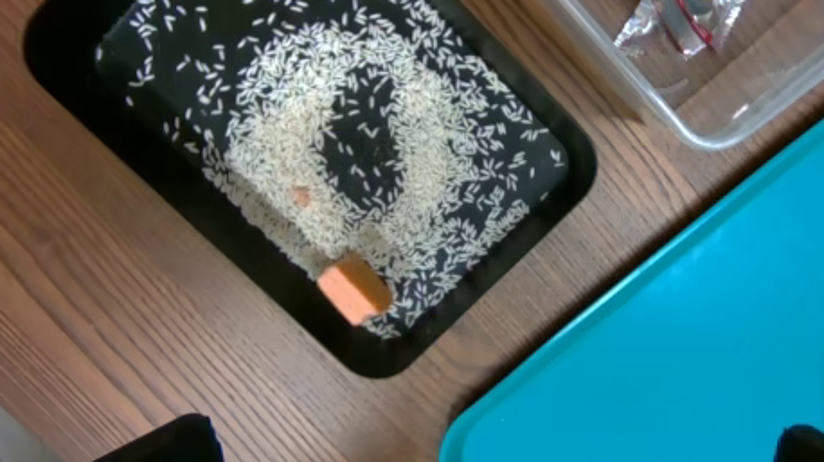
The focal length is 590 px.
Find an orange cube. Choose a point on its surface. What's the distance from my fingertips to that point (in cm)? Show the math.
Where the fingertips would meet: pixel (493, 447), depth ≈ 9.5 cm
Orange cube: pixel (355, 290), depth ≈ 32.3 cm
Forward = object depth - fingertip depth = 32.3 - 9.5 = 22.8 cm
Right of the fingertips ≈ -7.8 cm
Down from the fingertips ≈ -0.6 cm
Total distance = √(forward² + right² + down²) = √(22.8² + (-7.8)² + (-0.6)²) = 24.1 cm
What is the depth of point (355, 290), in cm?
32.3
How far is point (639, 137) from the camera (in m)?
0.35
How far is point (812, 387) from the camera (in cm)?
37.6
